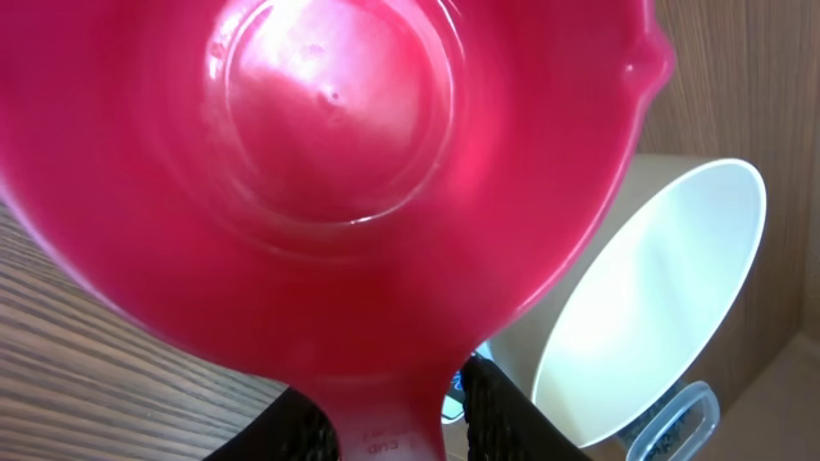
the scoop at <311, 173> fingertip range - 5.4 cm.
